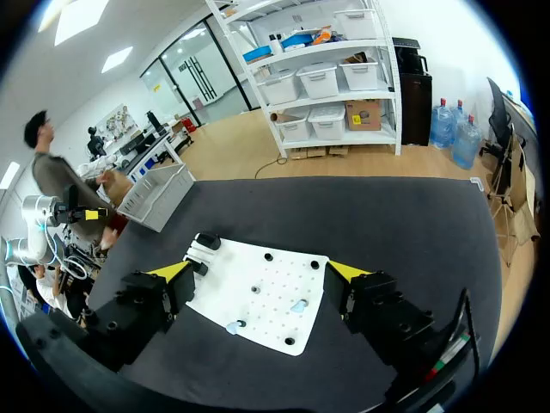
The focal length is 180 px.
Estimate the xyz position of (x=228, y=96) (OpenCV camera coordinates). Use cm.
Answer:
(-77.2, -221.0, 336.5)

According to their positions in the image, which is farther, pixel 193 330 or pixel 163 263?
pixel 163 263

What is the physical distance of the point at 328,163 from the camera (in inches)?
60.44

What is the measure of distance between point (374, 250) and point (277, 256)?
0.161 metres

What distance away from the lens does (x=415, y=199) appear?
25.3 cm

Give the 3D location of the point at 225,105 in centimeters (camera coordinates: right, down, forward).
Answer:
(-85.6, -209.9, 355.2)

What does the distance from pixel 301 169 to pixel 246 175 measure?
1.937ft

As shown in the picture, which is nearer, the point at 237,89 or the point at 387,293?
the point at 387,293

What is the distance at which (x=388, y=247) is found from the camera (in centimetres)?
23.0

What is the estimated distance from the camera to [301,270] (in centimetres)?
26.2

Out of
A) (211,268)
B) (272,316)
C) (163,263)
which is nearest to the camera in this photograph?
(272,316)

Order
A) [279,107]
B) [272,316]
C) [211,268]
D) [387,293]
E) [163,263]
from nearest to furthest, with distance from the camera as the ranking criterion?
[387,293] → [272,316] → [211,268] → [163,263] → [279,107]

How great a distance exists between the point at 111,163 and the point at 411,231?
2.039 metres

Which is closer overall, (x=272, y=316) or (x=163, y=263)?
(x=272, y=316)

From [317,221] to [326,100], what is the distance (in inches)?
48.93

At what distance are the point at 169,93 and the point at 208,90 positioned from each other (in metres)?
1.138

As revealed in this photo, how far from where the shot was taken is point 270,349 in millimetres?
194

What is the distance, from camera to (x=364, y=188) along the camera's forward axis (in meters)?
0.321

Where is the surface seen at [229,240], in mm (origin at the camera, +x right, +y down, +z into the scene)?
(-72, 82, 368)

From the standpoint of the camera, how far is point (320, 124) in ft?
4.513

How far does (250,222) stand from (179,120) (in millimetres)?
4305

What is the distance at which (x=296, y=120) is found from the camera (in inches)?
58.09

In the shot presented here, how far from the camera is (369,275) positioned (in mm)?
77
